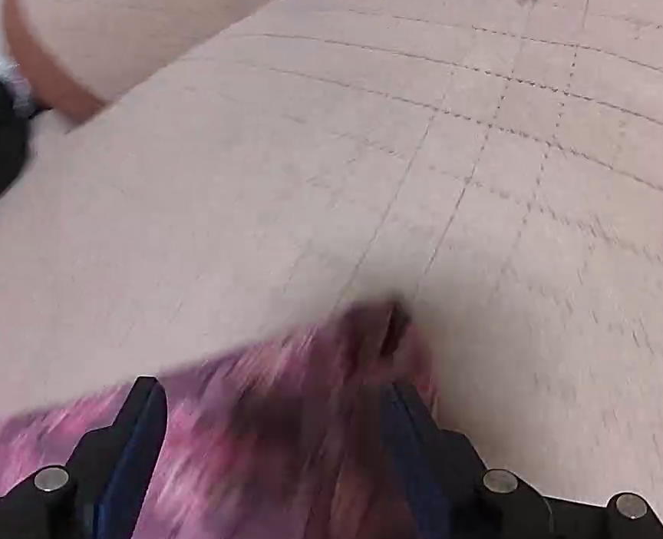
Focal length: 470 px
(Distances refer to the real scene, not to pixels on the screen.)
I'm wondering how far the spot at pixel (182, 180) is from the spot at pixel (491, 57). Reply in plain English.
Between the spot at pixel (491, 57) and the spot at pixel (182, 180), the distance is 232 mm.
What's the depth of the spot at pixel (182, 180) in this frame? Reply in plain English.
The z-distance from the camera to the spot at pixel (182, 180) is 334 mm.
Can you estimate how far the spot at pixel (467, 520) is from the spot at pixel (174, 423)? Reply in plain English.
The estimated distance from the spot at pixel (467, 520) to the spot at pixel (174, 423) is 170 mm.
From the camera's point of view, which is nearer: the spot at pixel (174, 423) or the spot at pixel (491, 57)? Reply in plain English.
Of the spot at pixel (491, 57) and the spot at pixel (174, 423), the one nearer the lens is the spot at pixel (174, 423).
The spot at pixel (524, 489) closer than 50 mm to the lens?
no
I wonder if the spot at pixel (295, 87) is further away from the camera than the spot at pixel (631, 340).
yes
